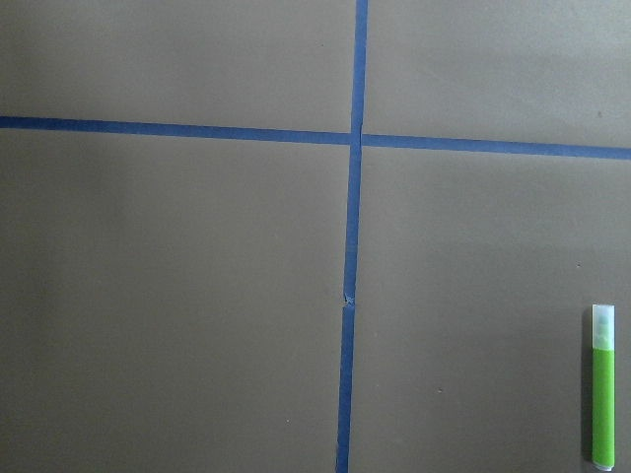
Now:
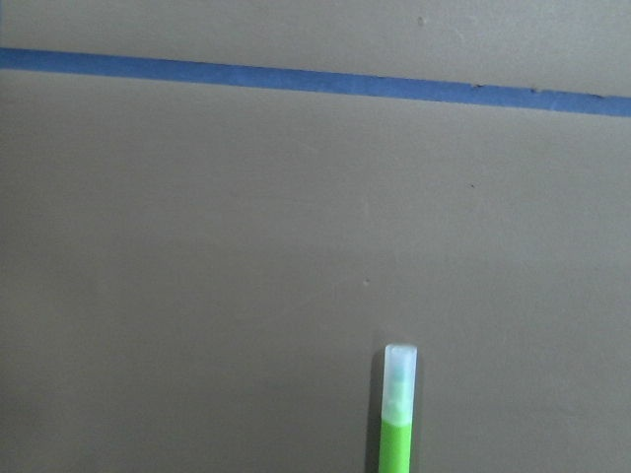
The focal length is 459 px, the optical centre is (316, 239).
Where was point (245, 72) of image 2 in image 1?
[503, 145]
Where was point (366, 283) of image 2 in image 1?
[577, 266]
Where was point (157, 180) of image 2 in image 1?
[453, 207]
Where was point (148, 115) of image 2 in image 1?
[448, 170]
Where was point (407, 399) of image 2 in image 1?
[610, 336]
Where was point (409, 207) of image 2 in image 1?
[600, 220]
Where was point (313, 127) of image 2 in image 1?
[542, 175]
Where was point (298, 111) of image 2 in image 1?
[533, 166]
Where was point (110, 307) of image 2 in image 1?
[426, 283]
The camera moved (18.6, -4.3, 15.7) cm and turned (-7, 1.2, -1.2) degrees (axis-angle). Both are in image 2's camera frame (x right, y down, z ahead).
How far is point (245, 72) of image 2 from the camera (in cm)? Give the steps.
Match in image 1: (503, 145)
Lens distortion: small
Corrected for the turn = (503, 145) rotated by (7, -1.2, 1.2) degrees = (500, 90)
Shift in x = 500 − 245 = 255 px
Pixels from centre = 500 − 316 = 184 px
Depth = (focal length × move right − pixels from centre × move ahead) / shift = (459 × 18.6 − 184 × 15.7) / 255 = (8537.4 − 2888.8) / 255 = 5648.6 / 255 = 22.2 cm
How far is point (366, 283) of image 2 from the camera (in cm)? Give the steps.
Match in image 1: (577, 266)
Lens distortion: small
Corrected for the turn = (577, 266) rotated by (7, -1.2, 1.2) degrees = (564, 215)
Shift in x = 564 − 366 = 198 px
Pixels from centre = 564 − 316 = 248 px
Depth = (focal length × move right − pixels from centre × move ahead) / shift = (459 × 18.6 − 248 × 15.7) / 198 = (8537.4 − 3893.6) / 198 = 4643.8 / 198 = 23.5 cm
